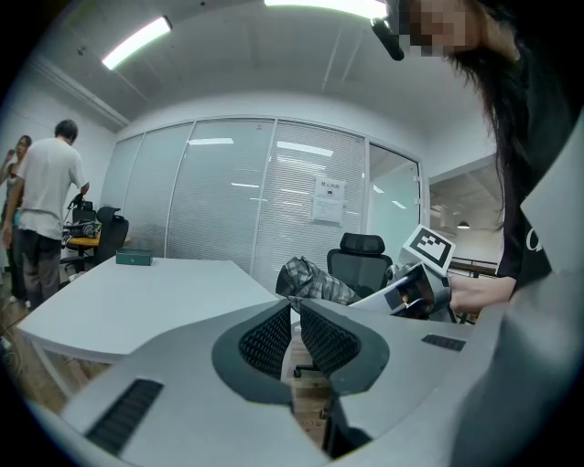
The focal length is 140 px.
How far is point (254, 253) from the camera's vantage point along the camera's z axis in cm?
130.7

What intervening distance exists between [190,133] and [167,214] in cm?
103.5

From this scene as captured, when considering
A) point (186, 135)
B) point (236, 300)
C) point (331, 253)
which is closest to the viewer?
point (236, 300)

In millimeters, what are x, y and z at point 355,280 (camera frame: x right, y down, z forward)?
(487, 359, 975)

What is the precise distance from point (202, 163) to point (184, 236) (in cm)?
83.1

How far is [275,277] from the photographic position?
1323 mm

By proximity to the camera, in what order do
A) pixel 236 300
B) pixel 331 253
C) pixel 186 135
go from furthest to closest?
pixel 186 135 → pixel 331 253 → pixel 236 300

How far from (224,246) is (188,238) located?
44.4cm

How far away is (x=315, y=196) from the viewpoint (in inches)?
52.67

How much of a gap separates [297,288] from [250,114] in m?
1.91

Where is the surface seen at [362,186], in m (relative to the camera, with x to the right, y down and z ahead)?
(0.763, -0.511, 1.372)

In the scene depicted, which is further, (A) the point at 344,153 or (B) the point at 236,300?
(A) the point at 344,153

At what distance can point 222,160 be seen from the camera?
1298 mm

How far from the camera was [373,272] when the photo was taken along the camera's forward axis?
3.116 feet

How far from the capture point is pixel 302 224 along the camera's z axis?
1338 millimetres

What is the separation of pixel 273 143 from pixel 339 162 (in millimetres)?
736

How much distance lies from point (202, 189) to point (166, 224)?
1.994ft

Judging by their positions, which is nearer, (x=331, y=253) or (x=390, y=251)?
(x=331, y=253)

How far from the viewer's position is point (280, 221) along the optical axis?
132.7 cm

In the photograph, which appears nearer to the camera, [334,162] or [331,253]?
[331,253]

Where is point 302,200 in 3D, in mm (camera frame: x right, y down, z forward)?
(103, -326, 1338)

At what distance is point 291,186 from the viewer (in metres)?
1.33

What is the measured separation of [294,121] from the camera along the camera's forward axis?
131.9cm
